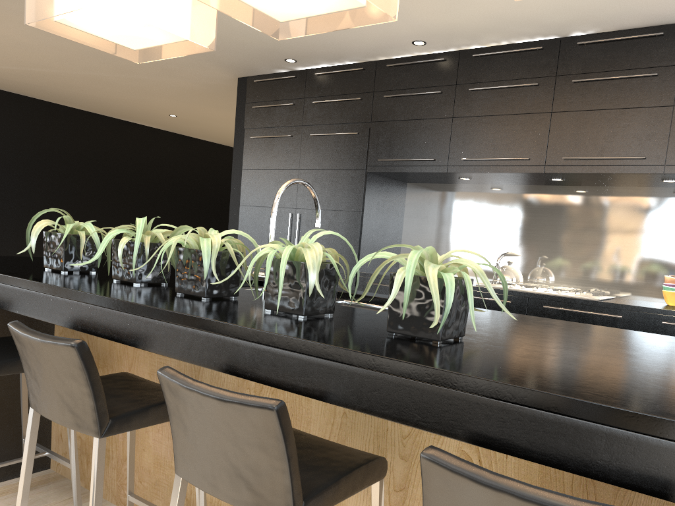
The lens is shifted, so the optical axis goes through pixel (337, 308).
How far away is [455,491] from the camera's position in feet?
3.00

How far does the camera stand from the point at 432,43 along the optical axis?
417cm

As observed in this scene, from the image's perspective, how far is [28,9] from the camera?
235 cm

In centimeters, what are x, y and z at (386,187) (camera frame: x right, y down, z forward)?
(42, -105, 503)

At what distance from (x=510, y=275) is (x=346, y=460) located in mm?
3171

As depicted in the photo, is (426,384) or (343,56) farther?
(343,56)

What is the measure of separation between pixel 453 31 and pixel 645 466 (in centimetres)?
373

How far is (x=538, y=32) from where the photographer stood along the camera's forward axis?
3.81 metres

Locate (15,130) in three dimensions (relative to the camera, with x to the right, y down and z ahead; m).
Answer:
(-4.02, -2.22, 7.26)

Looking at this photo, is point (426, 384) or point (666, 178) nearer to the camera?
point (426, 384)

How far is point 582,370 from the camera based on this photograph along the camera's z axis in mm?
1140

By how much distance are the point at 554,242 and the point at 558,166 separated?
856 millimetres

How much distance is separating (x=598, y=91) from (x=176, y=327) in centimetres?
338

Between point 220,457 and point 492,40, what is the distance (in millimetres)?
3752

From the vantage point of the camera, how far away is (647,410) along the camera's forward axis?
87 cm

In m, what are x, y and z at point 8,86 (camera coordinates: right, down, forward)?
(-3.88, -2.62, 6.86)

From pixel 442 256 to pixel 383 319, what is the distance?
34 centimetres

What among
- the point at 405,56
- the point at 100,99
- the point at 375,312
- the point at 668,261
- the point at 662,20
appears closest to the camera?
the point at 375,312

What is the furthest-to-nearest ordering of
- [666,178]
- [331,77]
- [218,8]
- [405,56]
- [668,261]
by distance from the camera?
[331,77]
[405,56]
[668,261]
[666,178]
[218,8]

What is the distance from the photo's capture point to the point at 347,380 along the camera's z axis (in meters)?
1.16

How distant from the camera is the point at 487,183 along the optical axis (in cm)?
481

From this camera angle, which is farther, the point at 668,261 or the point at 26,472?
the point at 668,261

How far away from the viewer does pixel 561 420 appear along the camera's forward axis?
3.02ft
